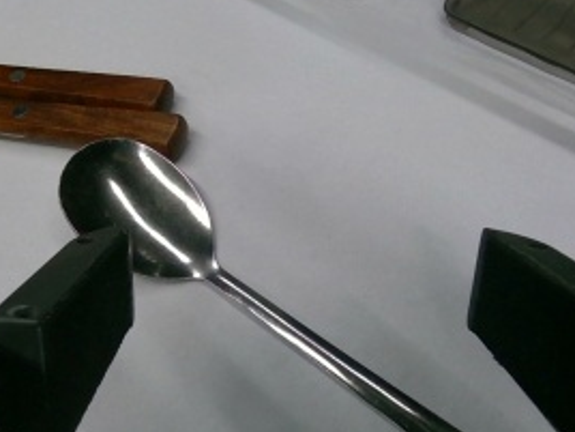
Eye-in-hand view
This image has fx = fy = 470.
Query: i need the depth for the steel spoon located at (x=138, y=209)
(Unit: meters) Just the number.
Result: 0.132
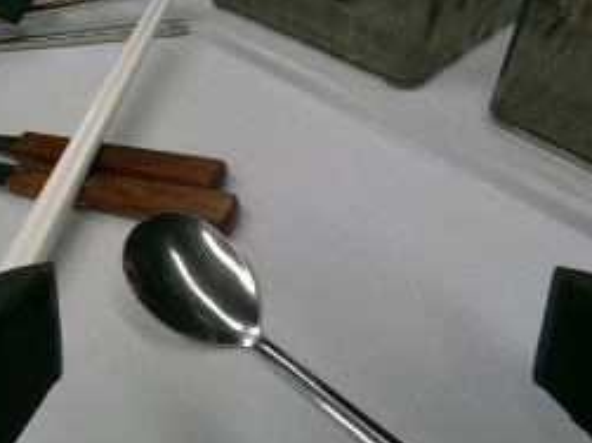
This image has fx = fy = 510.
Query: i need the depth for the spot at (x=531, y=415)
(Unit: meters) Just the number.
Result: 0.138
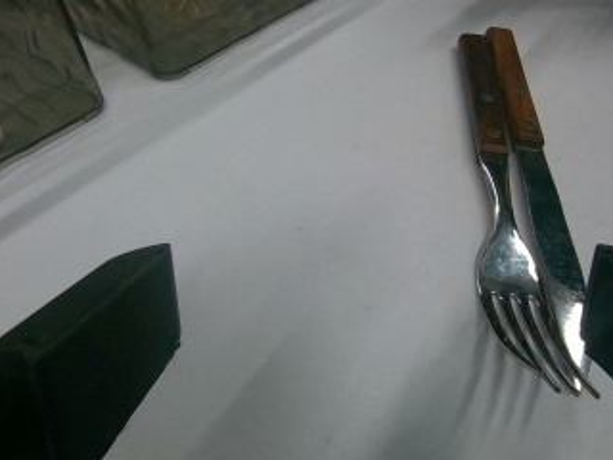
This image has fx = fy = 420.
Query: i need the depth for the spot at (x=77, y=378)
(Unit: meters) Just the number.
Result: 0.063
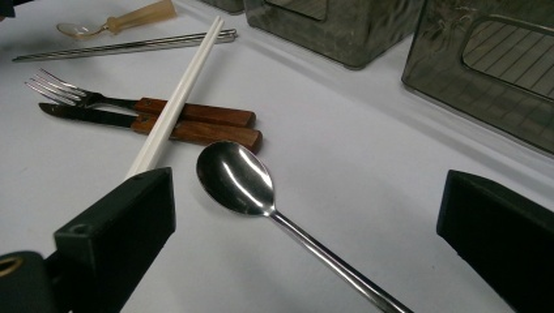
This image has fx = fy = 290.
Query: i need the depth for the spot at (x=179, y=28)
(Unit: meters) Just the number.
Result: 0.322
